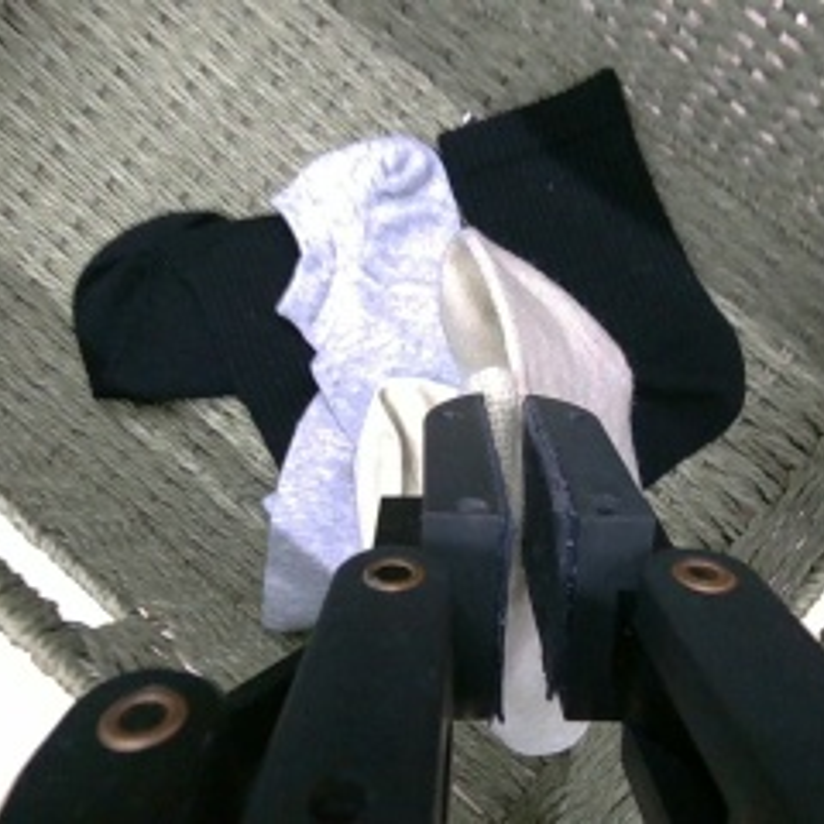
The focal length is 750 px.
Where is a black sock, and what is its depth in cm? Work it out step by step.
Location: (557, 197)
Endpoints: (523, 109), (682, 455)
Size in the image = sqrt((682 - 523)^2 + (455 - 109)^2) = 381 px
True size: about 14.6 cm
Distance = focal length * true size / size in the image = 750 * 14.6 / 381 = 28.7 cm
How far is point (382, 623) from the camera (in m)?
0.065
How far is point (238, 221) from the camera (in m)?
0.288
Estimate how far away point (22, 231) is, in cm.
30.7
